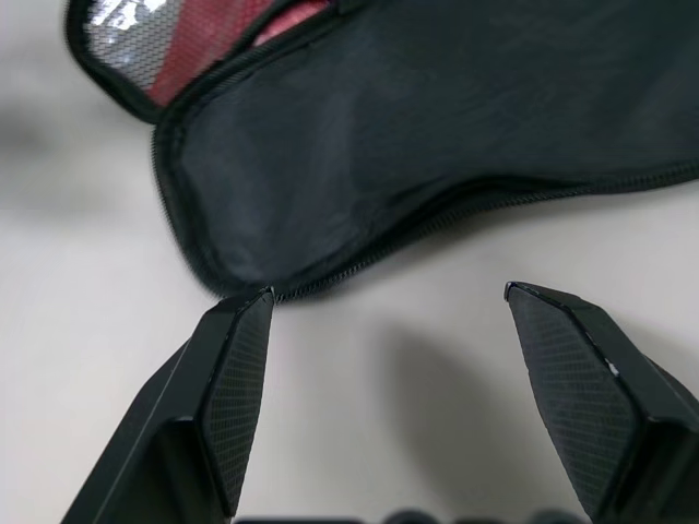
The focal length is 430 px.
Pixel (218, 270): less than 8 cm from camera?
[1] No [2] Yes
[1] No
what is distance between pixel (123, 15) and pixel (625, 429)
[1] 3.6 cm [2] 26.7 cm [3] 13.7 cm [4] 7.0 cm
[2] 26.7 cm
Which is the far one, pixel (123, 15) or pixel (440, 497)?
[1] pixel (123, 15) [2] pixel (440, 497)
[1] pixel (123, 15)
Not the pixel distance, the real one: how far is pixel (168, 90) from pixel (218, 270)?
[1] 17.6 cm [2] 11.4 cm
[2] 11.4 cm
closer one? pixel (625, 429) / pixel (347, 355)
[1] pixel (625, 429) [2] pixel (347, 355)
[1] pixel (625, 429)
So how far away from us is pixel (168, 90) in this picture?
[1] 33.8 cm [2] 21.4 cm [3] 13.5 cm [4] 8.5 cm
[2] 21.4 cm
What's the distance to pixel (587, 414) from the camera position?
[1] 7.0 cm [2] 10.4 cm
[1] 7.0 cm
